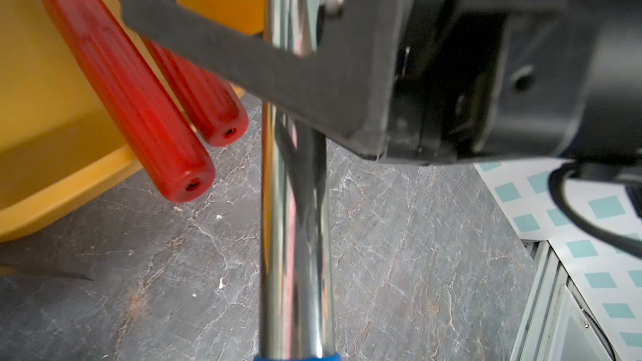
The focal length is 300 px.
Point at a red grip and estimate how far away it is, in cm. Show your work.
Location: (170, 152)
Endpoints: (102, 102), (151, 70)
Span in the image = √((151 − 102)² + (102 − 70)²) = 59 px
Actual span ≈ 2.5 cm
Depth = focal length × actual span / span in the image = 300 × 2.5 / 59 = 12.7 cm
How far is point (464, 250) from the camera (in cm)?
37.7
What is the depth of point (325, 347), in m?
0.083
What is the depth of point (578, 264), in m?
0.472
